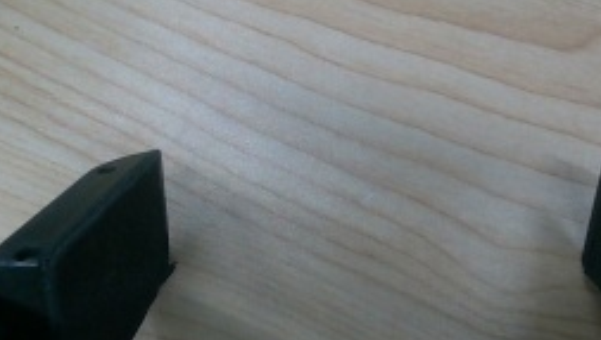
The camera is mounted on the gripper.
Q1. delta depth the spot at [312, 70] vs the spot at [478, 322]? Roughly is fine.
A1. 27mm

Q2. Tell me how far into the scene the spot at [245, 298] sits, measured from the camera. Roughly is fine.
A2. 99mm

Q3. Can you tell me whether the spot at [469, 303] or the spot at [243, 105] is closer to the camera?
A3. The spot at [469, 303]

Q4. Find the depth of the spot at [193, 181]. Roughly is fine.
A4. 110mm

